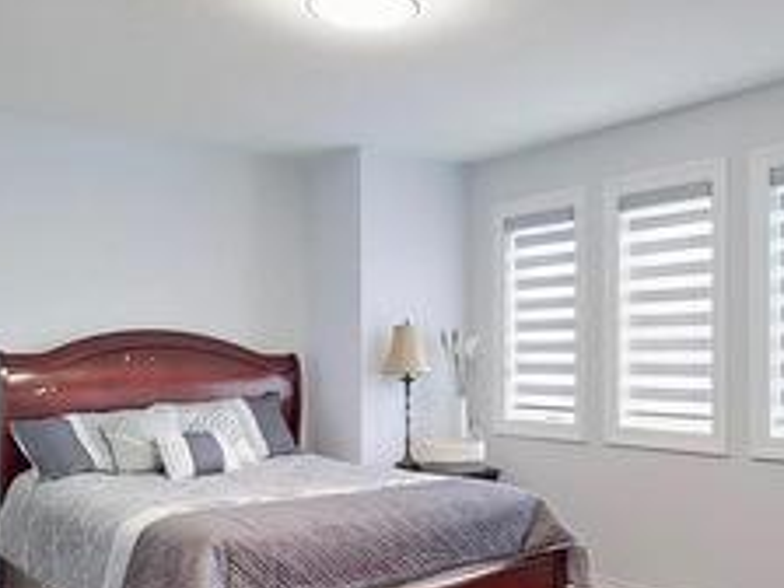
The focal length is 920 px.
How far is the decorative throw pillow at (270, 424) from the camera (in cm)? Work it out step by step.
Edge pixels: (262, 393), (288, 454)
Real span ≈ 35.2 cm
Span in the image = √((288 - 262)² + (454 - 393)²) = 66 px
Depth = focal length · real span / span in the image = 920 · 35.2 / 66 = 490.7 cm
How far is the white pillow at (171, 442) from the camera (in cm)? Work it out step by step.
Edge pixels: (157, 404), (178, 479)
Real span ≈ 34.9 cm
Span in the image = √((178 - 157)² + (479 - 404)²) = 78 px
Depth = focal length · real span / span in the image = 920 · 34.9 / 78 = 411.6 cm
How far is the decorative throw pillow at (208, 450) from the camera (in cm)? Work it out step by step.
Edge pixels: (200, 429), (213, 475)
Real span ≈ 21.7 cm
Span in the image = √((213 - 200)² + (475 - 429)²) = 48 px
Depth = focal length · real span / span in the image = 920 · 21.7 / 48 = 415.9 cm
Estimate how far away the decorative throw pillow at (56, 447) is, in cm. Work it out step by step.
Edge pixels: (11, 424), (100, 470)
Real span ≈ 45.0 cm
Span in the image = √((100 - 11)² + (470 - 424)²) = 100 px
Depth = focal length · real span / span in the image = 920 · 45.0 / 100 = 414.0 cm
